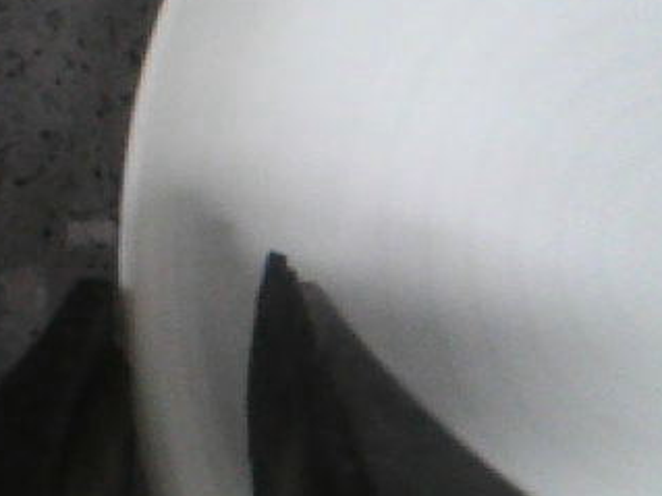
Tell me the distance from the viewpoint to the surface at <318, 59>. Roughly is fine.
14 centimetres.
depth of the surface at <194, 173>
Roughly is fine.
13 centimetres.
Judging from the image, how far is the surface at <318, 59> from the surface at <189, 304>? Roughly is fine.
4 centimetres.
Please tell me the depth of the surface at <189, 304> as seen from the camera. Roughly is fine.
13 centimetres.
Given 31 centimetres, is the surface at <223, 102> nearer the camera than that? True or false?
True.
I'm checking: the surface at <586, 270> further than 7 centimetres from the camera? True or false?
True.
